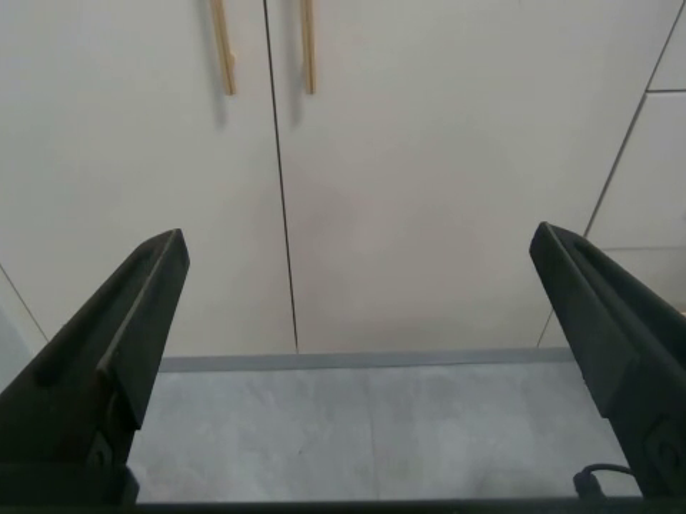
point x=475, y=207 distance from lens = 59 cm
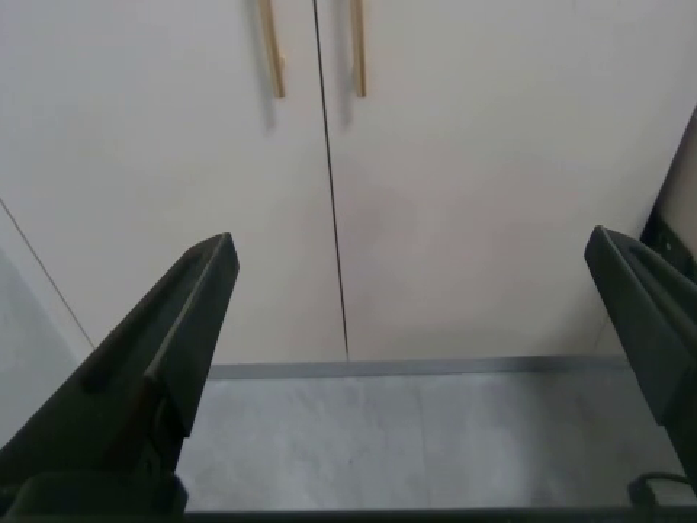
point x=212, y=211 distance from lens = 58 cm
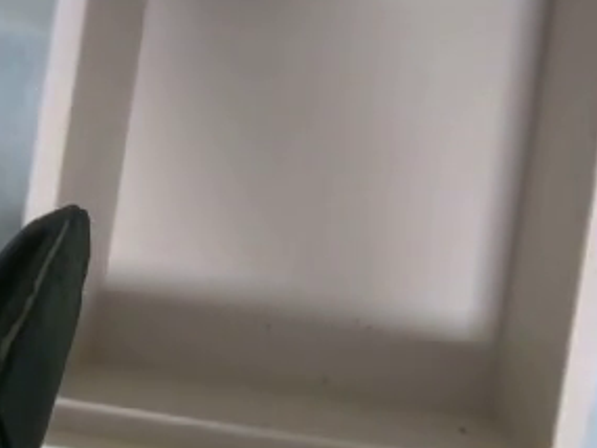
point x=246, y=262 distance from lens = 56 cm
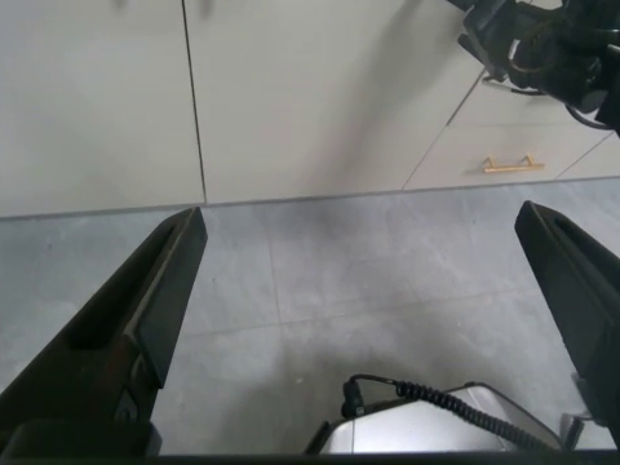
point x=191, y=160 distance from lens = 66 cm
